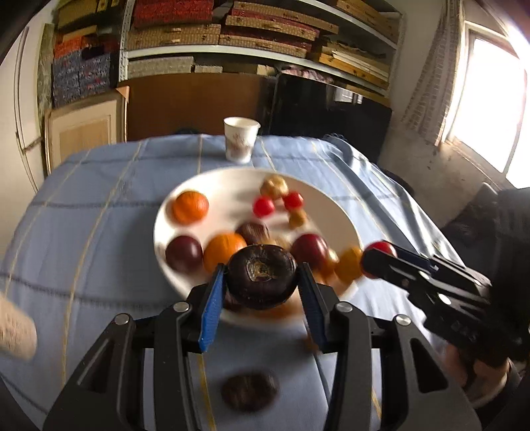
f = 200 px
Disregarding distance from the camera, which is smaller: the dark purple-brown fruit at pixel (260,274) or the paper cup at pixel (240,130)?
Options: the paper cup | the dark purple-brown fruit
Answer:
the dark purple-brown fruit
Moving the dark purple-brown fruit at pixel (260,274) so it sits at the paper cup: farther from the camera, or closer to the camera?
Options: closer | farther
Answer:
farther
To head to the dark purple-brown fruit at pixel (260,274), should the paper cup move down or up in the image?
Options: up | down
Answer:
down
